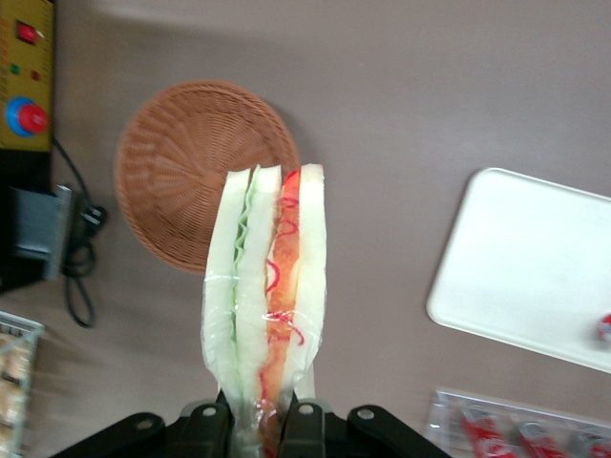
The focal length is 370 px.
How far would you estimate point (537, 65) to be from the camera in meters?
0.540

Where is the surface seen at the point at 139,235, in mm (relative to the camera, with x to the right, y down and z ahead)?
(-267, 2, 585)

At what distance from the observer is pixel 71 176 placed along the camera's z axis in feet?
2.086

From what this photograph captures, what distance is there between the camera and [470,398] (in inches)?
24.84

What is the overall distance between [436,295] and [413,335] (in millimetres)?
80

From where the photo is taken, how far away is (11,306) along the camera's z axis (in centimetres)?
68.9

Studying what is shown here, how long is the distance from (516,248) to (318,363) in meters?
0.377

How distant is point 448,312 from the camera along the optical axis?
609mm

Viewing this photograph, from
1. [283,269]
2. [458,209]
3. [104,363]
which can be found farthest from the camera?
[104,363]

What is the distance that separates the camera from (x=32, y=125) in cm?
56.1

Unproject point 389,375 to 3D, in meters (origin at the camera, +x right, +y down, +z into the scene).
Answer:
(0.140, 0.245, 0.639)

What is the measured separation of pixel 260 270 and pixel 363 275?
48.1 centimetres

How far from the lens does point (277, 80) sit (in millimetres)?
578

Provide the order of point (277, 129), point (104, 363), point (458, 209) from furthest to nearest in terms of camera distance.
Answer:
point (104, 363), point (458, 209), point (277, 129)

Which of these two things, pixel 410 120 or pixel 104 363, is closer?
pixel 410 120

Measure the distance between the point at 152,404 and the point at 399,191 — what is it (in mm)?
596

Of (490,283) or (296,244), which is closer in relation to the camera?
(296,244)

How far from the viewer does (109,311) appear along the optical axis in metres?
0.672

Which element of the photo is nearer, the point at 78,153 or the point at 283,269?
the point at 283,269

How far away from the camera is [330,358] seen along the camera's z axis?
64.4 cm

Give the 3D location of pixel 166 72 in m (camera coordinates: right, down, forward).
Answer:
(-0.228, -0.259, 0.593)

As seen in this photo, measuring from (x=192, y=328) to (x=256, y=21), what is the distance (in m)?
0.522
